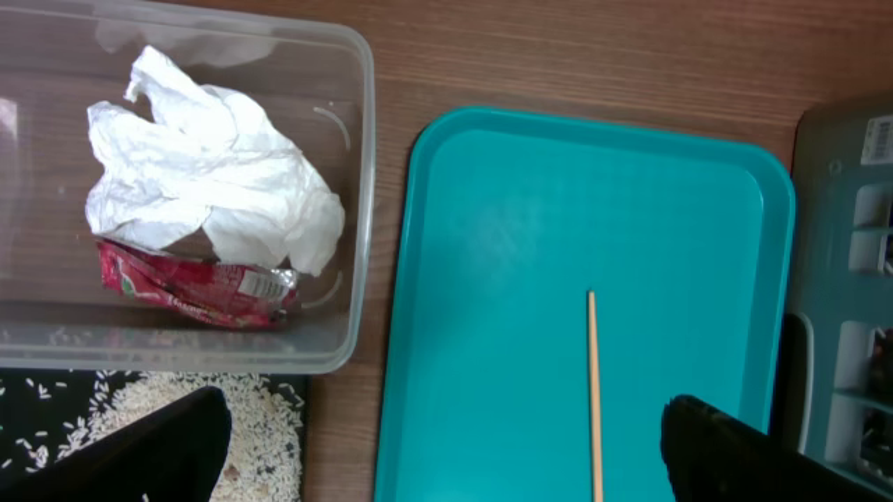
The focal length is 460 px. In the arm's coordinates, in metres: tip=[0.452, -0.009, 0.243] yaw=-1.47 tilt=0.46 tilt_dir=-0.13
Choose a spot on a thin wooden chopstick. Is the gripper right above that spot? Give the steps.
Thin wooden chopstick: at (593, 322)
Spot straight below the gripper: (408, 295)
Gap right in the image ≈ 0.144 m
Gap up in the image ≈ -0.022 m
Image right, in the arm's axes = (cos(yaw), sin(yaw)) = (cos(-1.47), sin(-1.47)) = (0.101, -0.995)
Image up, in the arm's axes = (-sin(yaw), cos(yaw)) = (0.995, 0.101)
Move = gap right * image right + gap up * image up = 0.144 * (0.101, -0.995) + (-0.022) * (0.995, 0.101) = (-0.007, -0.146) m
New position = tip + move = (0.452, -0.009) + (-0.007, -0.146) = (0.445, -0.155) m
Distance to move = sqrt((-0.007)^2 + (-0.146)^2) = 0.146 m
Lined up (within 0.02 m)? 0.146 >= 0.02, so no
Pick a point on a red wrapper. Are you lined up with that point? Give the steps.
Red wrapper: at (228, 294)
Spot straight below the gripper: (408, 295)
Gap right in the image ≈ -0.123 m
Gap up in the image ≈ 0.001 m
Image right, in the arm's axes = (cos(yaw), sin(yaw)) = (cos(-1.47), sin(-1.47)) = (0.101, -0.995)
Image up, in the arm's axes = (-sin(yaw), cos(yaw)) = (0.995, 0.101)
Move = gap right * image right + gap up * image up = -0.123 * (0.101, -0.995) + 0.001 * (0.995, 0.101) = (-0.011, 0.122) m
New position = tip + move = (0.452, -0.009) + (-0.011, 0.122) = (0.441, 0.113) m
Distance to move = sqrt((-0.011)^2 + 0.122^2) = 0.122 m
Lined up (within 0.02 m)? 0.122 >= 0.02, so no
